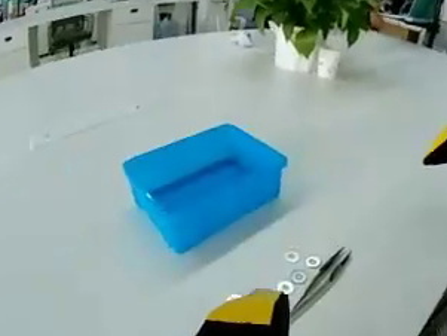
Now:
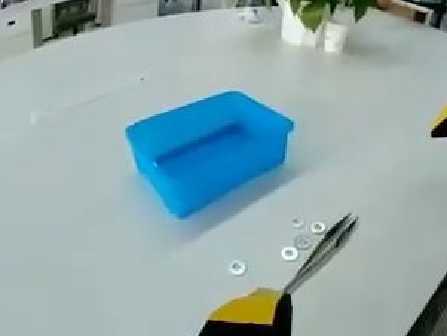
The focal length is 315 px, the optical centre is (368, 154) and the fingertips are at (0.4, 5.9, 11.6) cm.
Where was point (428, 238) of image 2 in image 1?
[421, 268]
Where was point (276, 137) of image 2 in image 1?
[271, 172]
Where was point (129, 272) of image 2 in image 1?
[130, 305]
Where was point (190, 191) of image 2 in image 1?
[189, 226]
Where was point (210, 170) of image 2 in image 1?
[207, 206]
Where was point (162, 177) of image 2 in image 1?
[160, 212]
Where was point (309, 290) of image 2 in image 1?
[306, 322]
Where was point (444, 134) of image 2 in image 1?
[437, 162]
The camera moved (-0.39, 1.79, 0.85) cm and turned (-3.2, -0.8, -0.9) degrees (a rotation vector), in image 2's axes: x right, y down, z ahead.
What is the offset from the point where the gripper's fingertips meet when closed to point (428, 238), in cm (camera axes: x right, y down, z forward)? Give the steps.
In image 1: (421, 268)
Lens distortion: too large to triangulate
Estimated depth ≈ 31.7 cm
Right of the camera ≈ 6.3 cm
Down from the camera ≈ 8.8 cm
Offset = (right, down, depth) - fingertips = (6.3, 8.8, 31.7) - (0.4, 5.9, 11.6) = (5.9, 2.9, 20.1) cm
Between the fingers? no
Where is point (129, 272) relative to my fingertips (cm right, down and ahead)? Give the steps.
In image 1: (130, 305)
Lens distortion: too large to triangulate
Estimated depth ≈ 19.3 cm
Right of the camera ≈ -19.9 cm
Down from the camera ≈ 9.9 cm
Offset = (right, down, depth) - fingertips = (-19.9, 9.9, 19.3) - (0.4, 5.9, 11.6) = (-20.3, 4.0, 7.7) cm
Between the fingers? no
